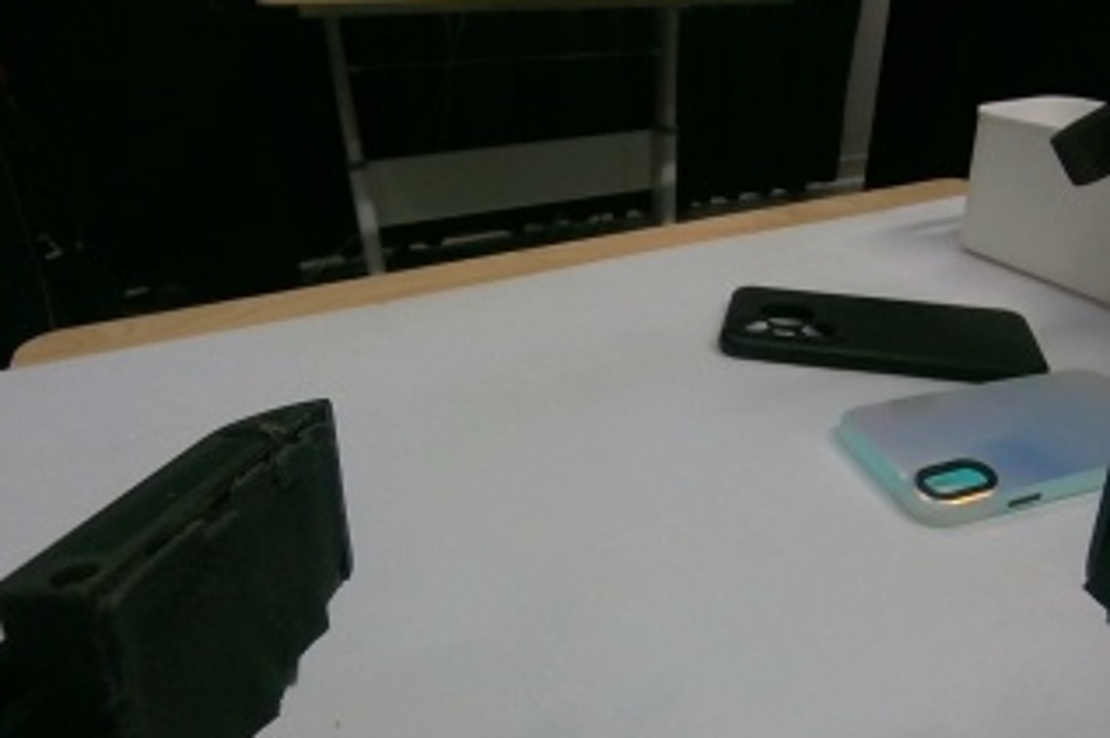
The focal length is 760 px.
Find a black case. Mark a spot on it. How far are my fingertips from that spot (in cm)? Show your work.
Where the fingertips would meet: at (715, 420), depth ≈ 11.2 cm
Black case: at (789, 327), depth ≈ 41.0 cm
Forward = object depth − fingertip depth = 41.0 − 11.2 = 29.8 cm
Right of the fingertips ≈ 6.6 cm
Down from the fingertips ≈ -4.5 cm
Total distance = √(forward² + right² + down²) = √(29.8² + 6.6² + (-4.5)²) = 30.9 cm
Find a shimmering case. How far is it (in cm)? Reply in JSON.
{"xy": [996, 449], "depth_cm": 31.5}
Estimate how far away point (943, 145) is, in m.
1.400
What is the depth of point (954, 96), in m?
1.343
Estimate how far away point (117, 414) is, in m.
0.347
